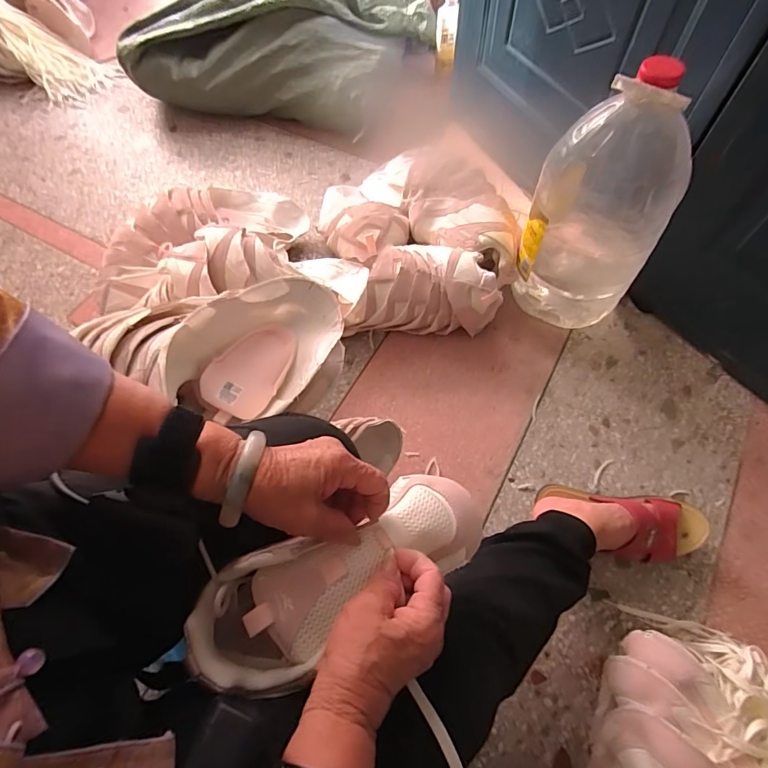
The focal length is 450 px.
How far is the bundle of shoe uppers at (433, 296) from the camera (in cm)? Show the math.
Opposite edges: (358, 300), (502, 301)
True size ≈ 26.5 cm
Size in pixels = √((502 - 358)² + (301 - 300)²) = 144 px
Distance = focal length · true size / size in pixels = 450 · 26.5 / 144 = 82.8 cm
